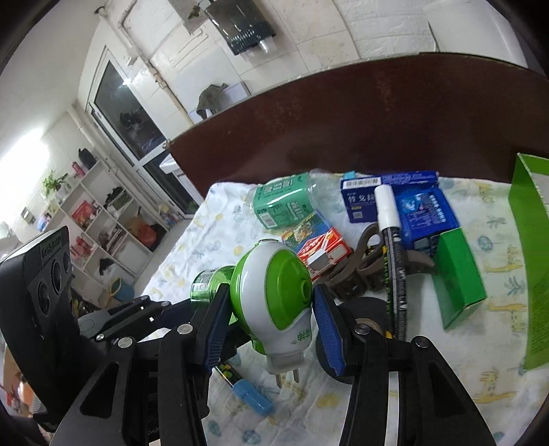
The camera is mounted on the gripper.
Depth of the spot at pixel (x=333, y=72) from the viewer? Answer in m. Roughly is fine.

0.17m

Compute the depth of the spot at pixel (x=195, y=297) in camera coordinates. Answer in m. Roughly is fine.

0.14m

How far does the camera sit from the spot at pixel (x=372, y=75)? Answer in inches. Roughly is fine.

6in

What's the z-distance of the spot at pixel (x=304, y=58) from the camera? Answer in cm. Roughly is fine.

54cm

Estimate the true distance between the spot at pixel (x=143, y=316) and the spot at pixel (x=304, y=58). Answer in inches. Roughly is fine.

32in

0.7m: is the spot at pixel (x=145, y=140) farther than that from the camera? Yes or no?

yes

